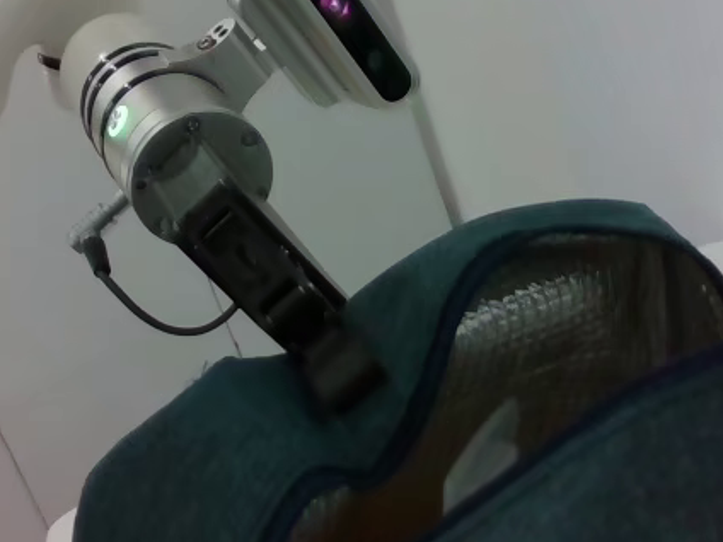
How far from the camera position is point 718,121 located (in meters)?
0.802

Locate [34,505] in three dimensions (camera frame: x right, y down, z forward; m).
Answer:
(-0.510, 0.367, 1.610)

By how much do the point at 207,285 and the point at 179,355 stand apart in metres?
0.121

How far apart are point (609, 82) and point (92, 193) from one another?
0.832 meters

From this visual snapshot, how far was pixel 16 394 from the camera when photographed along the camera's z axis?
1558 millimetres

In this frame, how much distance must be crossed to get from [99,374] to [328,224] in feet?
1.374

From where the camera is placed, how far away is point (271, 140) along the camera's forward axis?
4.887 ft

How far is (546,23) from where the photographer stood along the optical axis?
39.26 inches

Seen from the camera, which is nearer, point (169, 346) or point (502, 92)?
point (502, 92)

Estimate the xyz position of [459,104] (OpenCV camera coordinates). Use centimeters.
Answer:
(12.4, -21.0, 131.1)

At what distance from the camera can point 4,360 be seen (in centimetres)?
154.2

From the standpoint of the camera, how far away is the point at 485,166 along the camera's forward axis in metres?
1.315

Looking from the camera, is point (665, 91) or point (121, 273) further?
point (121, 273)

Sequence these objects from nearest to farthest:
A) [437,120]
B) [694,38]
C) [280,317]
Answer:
[280,317] < [694,38] < [437,120]

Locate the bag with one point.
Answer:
[611,524]

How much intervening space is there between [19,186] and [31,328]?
0.214m

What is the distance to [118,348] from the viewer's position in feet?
5.133

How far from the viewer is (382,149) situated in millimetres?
1510
